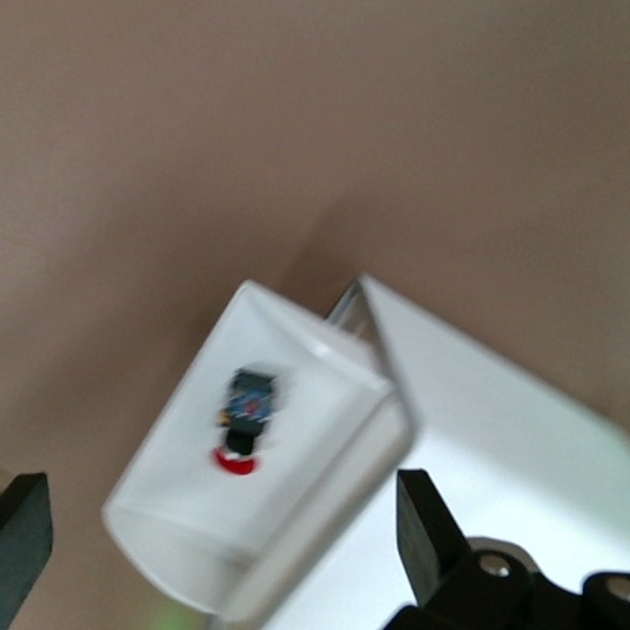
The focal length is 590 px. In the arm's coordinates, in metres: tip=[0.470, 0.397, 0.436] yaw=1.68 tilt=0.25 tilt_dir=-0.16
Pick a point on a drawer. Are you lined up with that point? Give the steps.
Drawer: at (162, 533)
Spot straight below the gripper: (276, 173)
Error right in the image: about -0.096 m
Error up in the image: about -0.289 m
Image right, in the arm's axes = (cos(yaw), sin(yaw)) = (cos(1.68), sin(1.68)) = (-0.109, 0.994)
Image up, in the arm's axes = (-sin(yaw), cos(yaw)) = (-0.994, -0.109)
Move = error right * image right + error up * image up = -0.096 * (-0.109, 0.994) + (-0.289) * (-0.994, -0.109) = (0.298, -0.064) m
New position = tip + move = (0.470, 0.397) + (0.298, -0.064) = (0.768, 0.333) m
Distance to move = sqrt(0.298^2 + (-0.064)^2) = 0.305 m
Lined up (within 0.02 m)? 0.305 >= 0.02, so no
